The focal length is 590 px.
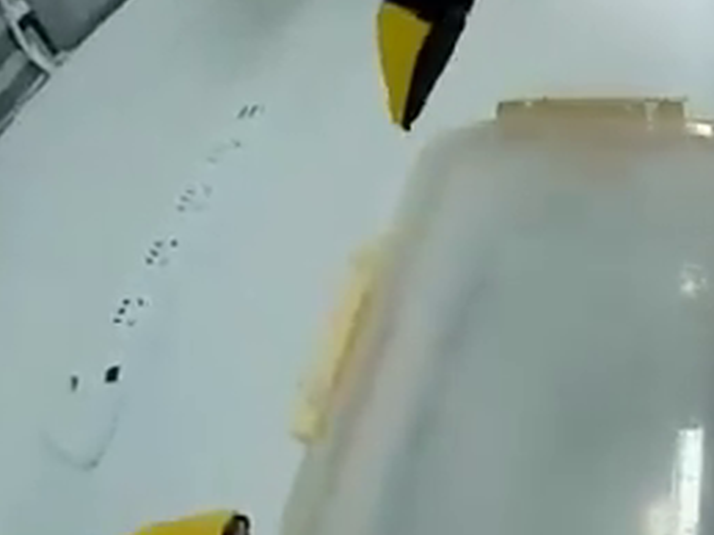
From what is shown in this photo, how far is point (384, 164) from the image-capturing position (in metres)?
0.309

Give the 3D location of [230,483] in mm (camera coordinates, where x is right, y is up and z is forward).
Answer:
(-56, -87, 227)

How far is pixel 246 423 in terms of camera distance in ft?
0.793

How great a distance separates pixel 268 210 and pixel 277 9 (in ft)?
1.011

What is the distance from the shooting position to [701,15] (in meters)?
0.292

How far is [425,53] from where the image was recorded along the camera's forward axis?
6.75 inches

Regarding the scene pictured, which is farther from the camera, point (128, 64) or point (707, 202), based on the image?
point (128, 64)

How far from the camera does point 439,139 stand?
0.985 ft

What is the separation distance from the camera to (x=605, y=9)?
33.0 cm

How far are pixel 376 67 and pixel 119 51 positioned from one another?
498 mm

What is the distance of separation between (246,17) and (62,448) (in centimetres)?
44.2

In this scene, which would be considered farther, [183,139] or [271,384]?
[183,139]

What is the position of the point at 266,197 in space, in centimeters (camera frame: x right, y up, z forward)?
(-5.3, 3.9, 33.3)

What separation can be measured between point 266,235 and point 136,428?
0.121 meters

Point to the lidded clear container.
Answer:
(558, 415)

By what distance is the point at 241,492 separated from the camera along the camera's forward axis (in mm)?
222

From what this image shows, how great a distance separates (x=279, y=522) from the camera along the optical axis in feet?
0.676

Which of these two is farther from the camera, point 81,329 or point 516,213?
point 81,329
